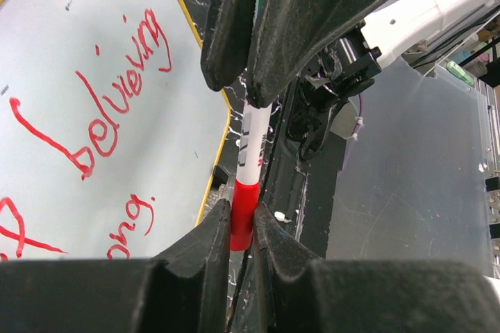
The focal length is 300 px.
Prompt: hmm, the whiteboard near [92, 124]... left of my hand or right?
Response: left

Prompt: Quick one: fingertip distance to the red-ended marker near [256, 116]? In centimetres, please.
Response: 6.0

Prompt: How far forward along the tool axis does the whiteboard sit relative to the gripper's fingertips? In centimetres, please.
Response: 6.8

